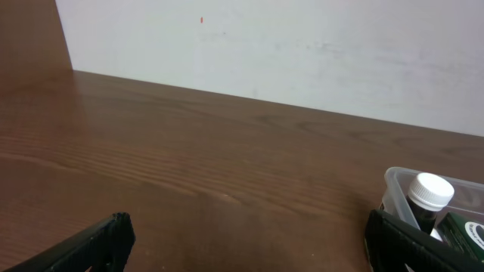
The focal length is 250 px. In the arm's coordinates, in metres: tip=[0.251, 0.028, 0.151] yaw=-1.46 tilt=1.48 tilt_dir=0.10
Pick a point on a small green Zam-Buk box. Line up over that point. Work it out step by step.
Small green Zam-Buk box: pixel (461, 230)
Spot straight below the gripper: below the picture
Gap right in the picture ≈ 0.226 m
Gap up in the picture ≈ 0.091 m
Picture right, in the arm's axes = (cos(yaw), sin(yaw)) = (cos(-1.46), sin(-1.46)) = (0.111, -0.994)
Picture up, in the arm's axes = (-sin(yaw), cos(yaw)) = (0.994, 0.111)
Move = gap right × picture right + gap up × picture up = 0.226 × (0.111, -0.994) + 0.091 × (0.994, 0.111) = (0.116, -0.215) m
Goal = tip + move = (0.251, 0.028) + (0.116, -0.215) = (0.367, -0.187) m
Distance to move = √(0.116² + (-0.215)²) = 0.244 m
Already lined up (within 0.02 m)? 0.244 ≥ 0.02, so no
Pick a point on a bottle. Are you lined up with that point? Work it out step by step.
Bottle: pixel (431, 190)
Spot straight below the gripper: below the picture
Gap right in the picture ≈ 0.167 m
Gap up in the picture ≈ 0.089 m
Picture right, in the arm's axes = (cos(yaw), sin(yaw)) = (cos(-1.46), sin(-1.46)) = (0.111, -0.994)
Picture up, in the arm's axes = (-sin(yaw), cos(yaw)) = (0.994, 0.111)
Move = gap right × picture right + gap up × picture up = 0.167 × (0.111, -0.994) + 0.089 × (0.994, 0.111) = (0.107, -0.156) m
Goal = tip + move = (0.251, 0.028) + (0.107, -0.156) = (0.358, -0.128) m
Distance to move = √(0.107² + (-0.156)²) = 0.189 m
Lined up (within 0.02 m)? 0.189 ≥ 0.02, so no
